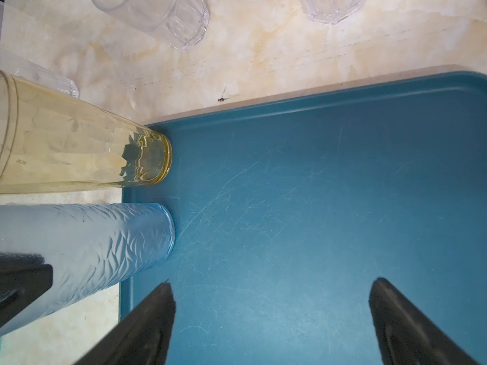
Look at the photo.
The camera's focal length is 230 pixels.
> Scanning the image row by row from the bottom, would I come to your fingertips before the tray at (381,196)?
Yes.
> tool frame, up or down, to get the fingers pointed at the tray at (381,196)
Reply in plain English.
For pointing at the tray at (381,196), the required vertical shift in the tool frame is down.
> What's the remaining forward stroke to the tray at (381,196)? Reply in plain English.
In the pointing direction, the distance still to close between the jaws and the tray at (381,196) is 0.101 m.
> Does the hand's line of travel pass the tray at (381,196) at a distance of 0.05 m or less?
no
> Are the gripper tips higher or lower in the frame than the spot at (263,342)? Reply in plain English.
In the frame, the gripper tips appear higher than the spot at (263,342).
